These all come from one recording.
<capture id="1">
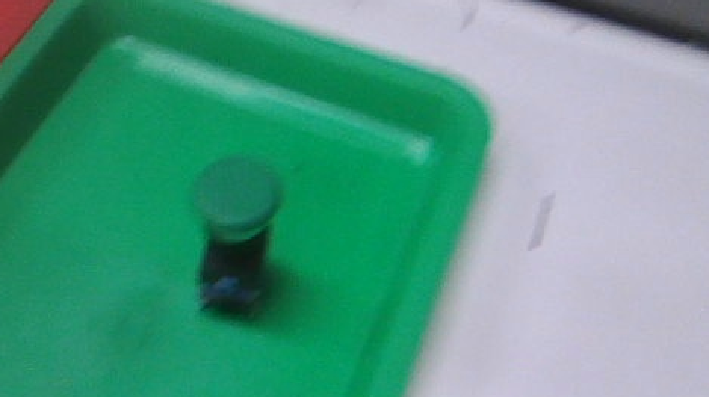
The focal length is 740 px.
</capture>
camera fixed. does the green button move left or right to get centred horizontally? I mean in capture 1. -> right
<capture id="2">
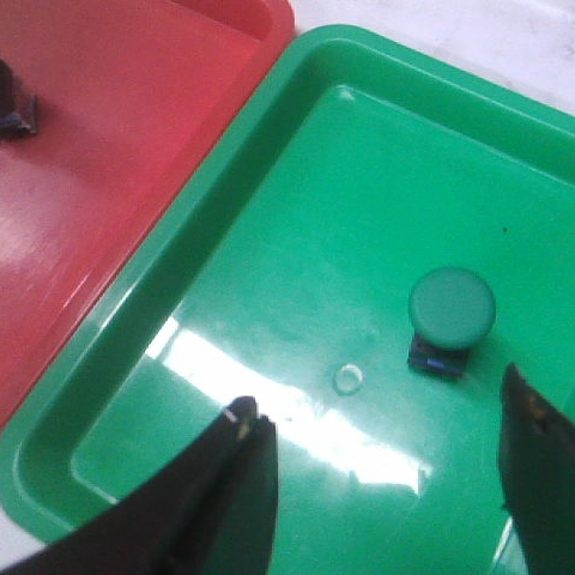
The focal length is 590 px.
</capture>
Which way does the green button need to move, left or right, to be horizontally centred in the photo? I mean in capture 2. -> left
